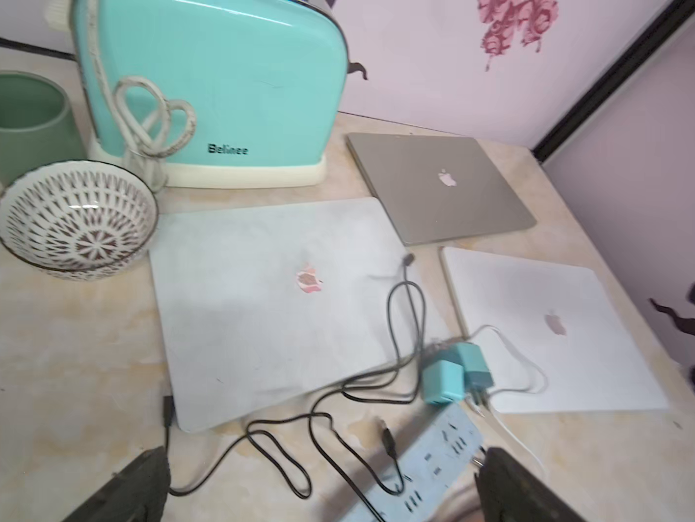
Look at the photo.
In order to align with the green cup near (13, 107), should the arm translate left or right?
Left!
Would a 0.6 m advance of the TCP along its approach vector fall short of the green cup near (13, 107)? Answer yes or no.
No.
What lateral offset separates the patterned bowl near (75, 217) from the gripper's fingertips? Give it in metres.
0.225 m to the left, approximately.
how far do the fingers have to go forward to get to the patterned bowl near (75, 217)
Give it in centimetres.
Roughly 23.5 cm.
